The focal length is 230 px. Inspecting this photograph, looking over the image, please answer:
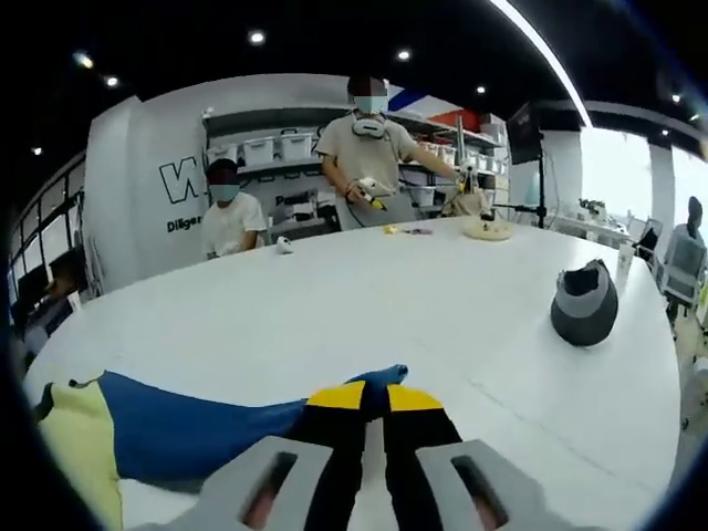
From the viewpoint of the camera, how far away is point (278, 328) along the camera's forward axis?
0.335 metres

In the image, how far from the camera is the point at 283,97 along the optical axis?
1.994 m

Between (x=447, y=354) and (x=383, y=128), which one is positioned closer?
(x=447, y=354)

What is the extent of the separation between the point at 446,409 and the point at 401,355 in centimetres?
9.2

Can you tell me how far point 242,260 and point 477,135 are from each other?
12.083 feet

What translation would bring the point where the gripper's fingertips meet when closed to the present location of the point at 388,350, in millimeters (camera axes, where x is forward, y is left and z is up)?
(148, -14, -31)

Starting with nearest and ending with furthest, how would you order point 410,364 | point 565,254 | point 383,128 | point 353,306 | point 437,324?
1. point 410,364
2. point 437,324
3. point 353,306
4. point 565,254
5. point 383,128

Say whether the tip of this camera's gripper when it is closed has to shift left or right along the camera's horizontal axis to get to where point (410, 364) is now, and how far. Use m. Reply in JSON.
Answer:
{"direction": "right", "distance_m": 0.037}

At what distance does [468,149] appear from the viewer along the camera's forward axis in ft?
9.899

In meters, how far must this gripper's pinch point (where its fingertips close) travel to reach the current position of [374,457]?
0.085

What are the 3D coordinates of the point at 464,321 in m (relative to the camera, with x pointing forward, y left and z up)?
(0.319, -0.140, -0.062)

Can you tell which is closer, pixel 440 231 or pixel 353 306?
pixel 353 306

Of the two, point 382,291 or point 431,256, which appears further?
point 431,256

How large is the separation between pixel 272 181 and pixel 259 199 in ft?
0.806

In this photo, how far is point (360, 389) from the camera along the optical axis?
9.9 cm

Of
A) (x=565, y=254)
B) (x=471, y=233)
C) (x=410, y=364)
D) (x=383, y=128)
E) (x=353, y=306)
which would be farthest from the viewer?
(x=383, y=128)

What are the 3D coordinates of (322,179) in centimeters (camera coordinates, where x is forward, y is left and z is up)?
(255.9, 53.8, 117.1)

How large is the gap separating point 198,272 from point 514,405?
2.893 ft

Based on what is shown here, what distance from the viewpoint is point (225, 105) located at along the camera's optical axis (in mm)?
1696

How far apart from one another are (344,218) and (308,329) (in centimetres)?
87.1

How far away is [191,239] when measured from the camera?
78.81 inches

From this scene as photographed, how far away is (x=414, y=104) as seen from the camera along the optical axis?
2.918 m

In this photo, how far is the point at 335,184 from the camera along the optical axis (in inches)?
46.10

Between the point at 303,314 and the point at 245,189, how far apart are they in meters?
2.406

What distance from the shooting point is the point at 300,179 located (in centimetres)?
243.9

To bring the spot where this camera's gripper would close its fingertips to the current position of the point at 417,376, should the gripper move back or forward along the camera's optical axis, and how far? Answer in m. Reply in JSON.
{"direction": "forward", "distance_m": 0.101}

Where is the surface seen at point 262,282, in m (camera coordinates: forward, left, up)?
(0.527, 0.254, -0.009)
